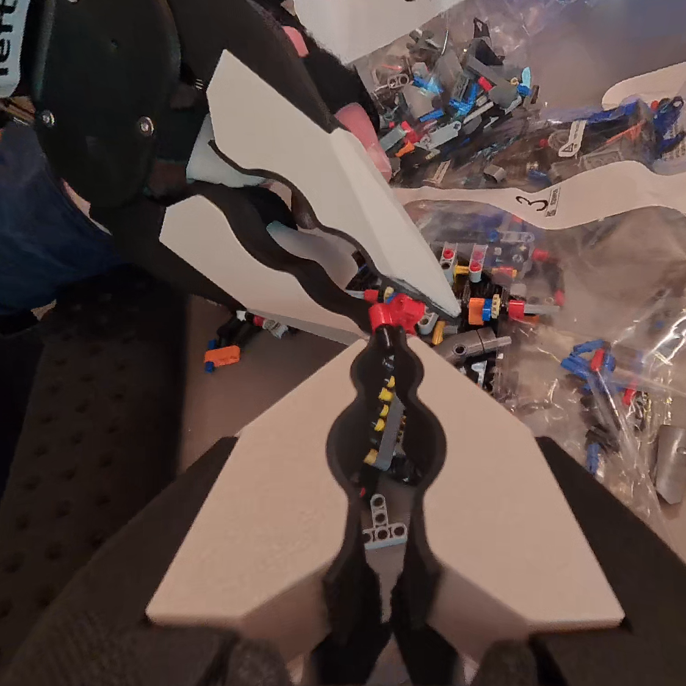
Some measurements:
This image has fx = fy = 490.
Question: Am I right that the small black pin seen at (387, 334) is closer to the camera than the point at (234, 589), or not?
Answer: no

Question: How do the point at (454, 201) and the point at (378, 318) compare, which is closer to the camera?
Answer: point at (378, 318)

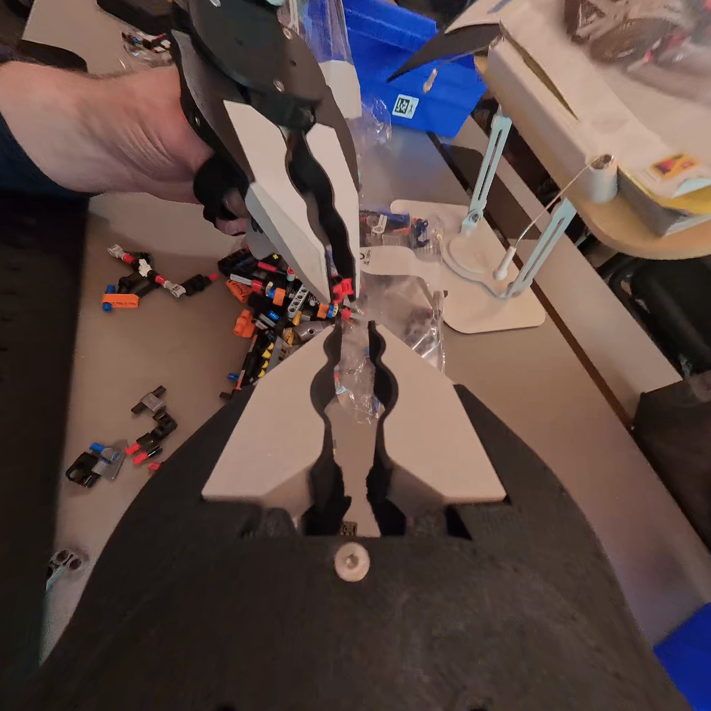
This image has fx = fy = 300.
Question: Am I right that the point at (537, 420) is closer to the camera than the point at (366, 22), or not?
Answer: yes

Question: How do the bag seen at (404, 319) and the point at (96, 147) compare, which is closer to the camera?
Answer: point at (96, 147)

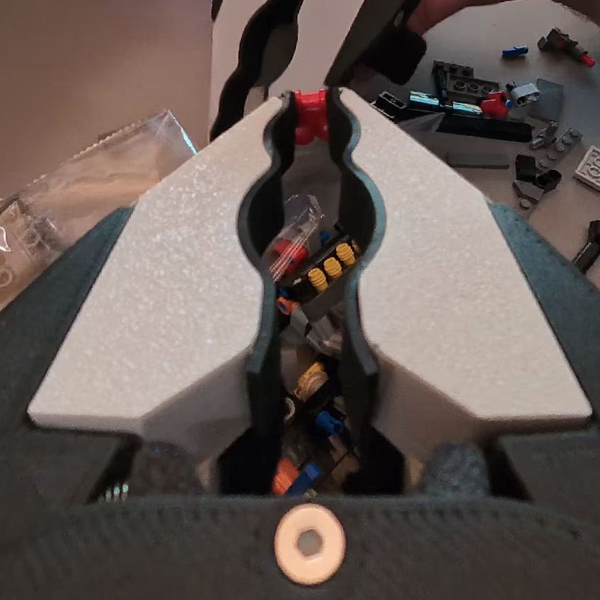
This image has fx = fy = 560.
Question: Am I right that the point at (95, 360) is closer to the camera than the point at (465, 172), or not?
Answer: yes

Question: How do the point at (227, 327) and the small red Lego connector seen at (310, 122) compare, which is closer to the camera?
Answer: point at (227, 327)

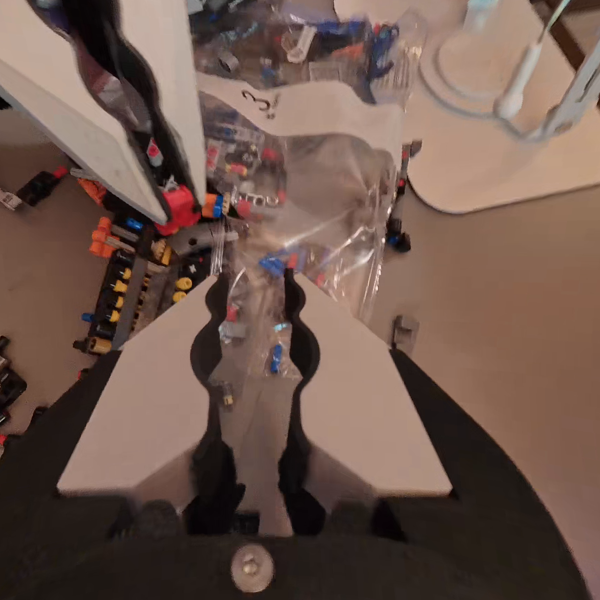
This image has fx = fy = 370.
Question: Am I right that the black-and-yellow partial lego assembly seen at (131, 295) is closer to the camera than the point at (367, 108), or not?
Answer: yes

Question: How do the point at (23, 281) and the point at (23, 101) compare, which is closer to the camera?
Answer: point at (23, 101)

